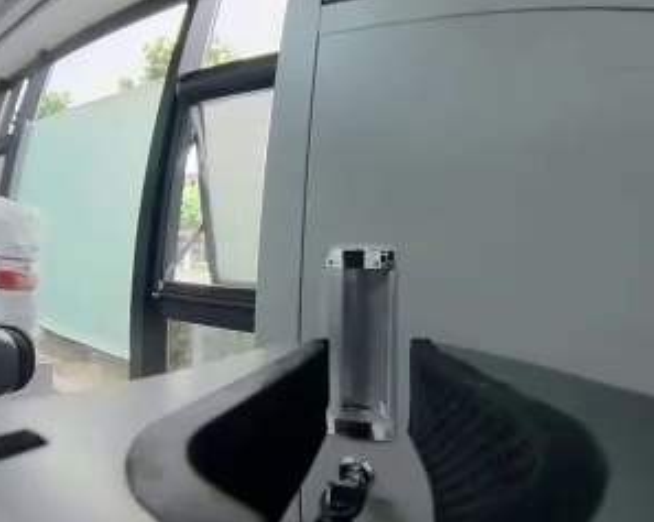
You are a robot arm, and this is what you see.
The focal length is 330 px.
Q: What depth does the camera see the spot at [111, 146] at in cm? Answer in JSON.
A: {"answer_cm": 142.8}
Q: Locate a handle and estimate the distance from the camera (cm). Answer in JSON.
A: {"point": [362, 333], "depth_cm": 18.1}
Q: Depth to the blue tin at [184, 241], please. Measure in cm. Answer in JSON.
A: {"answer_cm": null}
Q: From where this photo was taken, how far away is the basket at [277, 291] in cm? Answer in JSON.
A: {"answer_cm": null}
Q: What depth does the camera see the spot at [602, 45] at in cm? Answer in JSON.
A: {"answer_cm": 12.5}
